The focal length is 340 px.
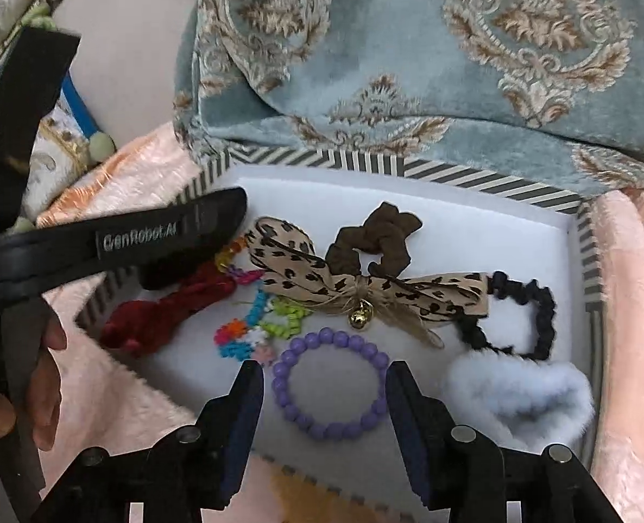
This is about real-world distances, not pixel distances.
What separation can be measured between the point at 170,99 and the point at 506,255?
0.595 m

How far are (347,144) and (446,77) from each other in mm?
129

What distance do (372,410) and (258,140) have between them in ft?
1.086

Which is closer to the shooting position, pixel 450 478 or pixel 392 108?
pixel 450 478

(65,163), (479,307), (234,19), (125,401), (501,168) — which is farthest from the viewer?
(65,163)

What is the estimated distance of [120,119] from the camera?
0.595m

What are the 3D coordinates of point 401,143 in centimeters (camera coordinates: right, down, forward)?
(7.8, -11.7, 31.0)

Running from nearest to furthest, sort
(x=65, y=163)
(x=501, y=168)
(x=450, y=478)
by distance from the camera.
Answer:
(x=450, y=478), (x=501, y=168), (x=65, y=163)

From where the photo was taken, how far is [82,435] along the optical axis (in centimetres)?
17.0

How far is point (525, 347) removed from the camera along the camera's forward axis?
0.162 m

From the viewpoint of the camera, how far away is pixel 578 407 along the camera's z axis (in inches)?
3.90

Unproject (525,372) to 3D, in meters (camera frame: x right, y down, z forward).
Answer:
(0.084, 0.044, 0.114)

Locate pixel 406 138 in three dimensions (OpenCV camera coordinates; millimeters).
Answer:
(84, -123, 309)

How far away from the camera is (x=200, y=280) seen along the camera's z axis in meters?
0.230

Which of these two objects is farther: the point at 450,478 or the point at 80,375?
the point at 80,375

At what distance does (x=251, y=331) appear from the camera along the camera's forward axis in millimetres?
198

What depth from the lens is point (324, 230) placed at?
25.9 cm

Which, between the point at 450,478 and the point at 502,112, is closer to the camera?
the point at 450,478

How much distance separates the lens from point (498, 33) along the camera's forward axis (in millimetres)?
242

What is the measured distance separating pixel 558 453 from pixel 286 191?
28.4 cm

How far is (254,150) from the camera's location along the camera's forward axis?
31.4 cm

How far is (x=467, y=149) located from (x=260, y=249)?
0.749 feet

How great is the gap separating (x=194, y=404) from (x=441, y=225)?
21.1 centimetres
